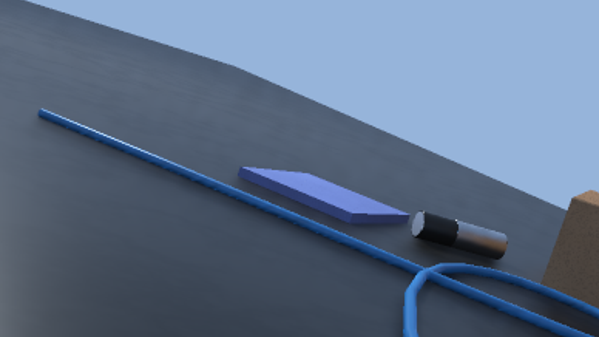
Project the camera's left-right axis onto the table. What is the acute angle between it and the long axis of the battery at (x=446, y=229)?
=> ~14 deg
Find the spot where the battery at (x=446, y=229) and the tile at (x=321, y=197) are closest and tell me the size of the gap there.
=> ~1.5 cm
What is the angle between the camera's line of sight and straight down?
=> ~83 deg
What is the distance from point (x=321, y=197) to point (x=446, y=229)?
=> ~6.6 cm
